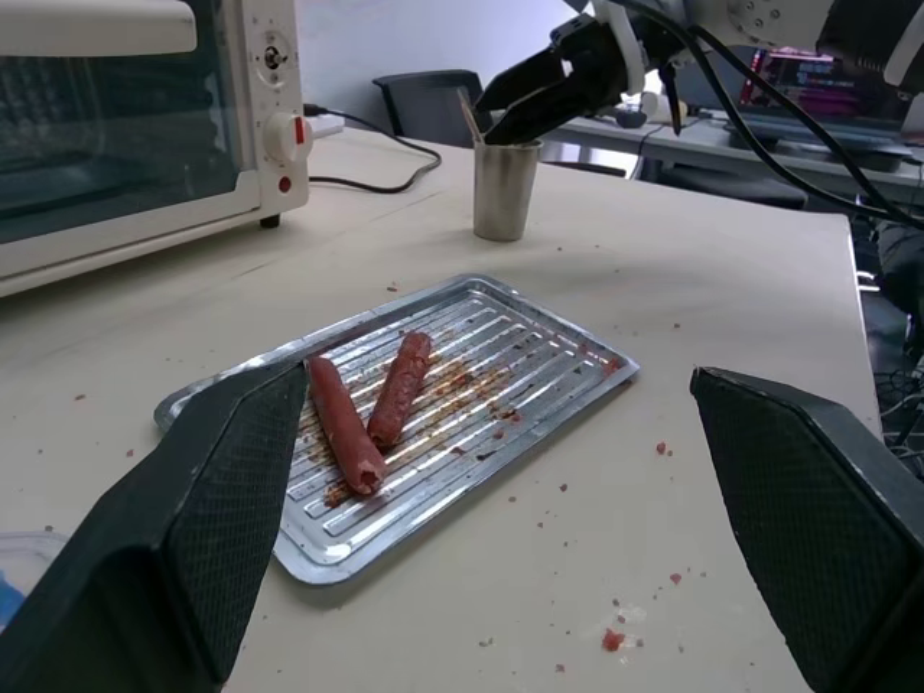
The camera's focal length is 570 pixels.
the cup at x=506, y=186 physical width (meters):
0.05
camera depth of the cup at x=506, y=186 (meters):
0.49
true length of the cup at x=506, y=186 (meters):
0.09
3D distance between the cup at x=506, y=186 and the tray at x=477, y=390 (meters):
0.25
